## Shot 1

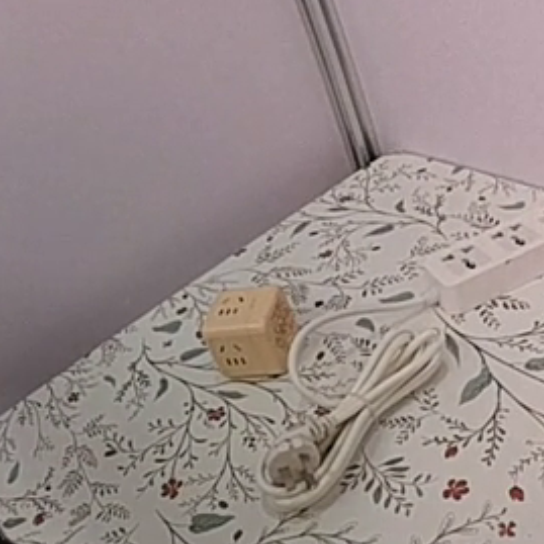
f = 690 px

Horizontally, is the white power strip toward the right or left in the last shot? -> right
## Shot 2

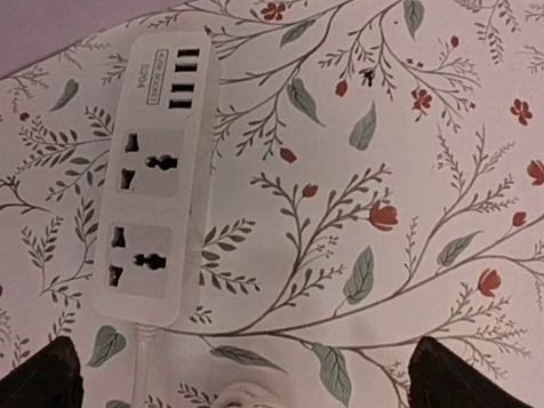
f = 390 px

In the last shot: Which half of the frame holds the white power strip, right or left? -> left
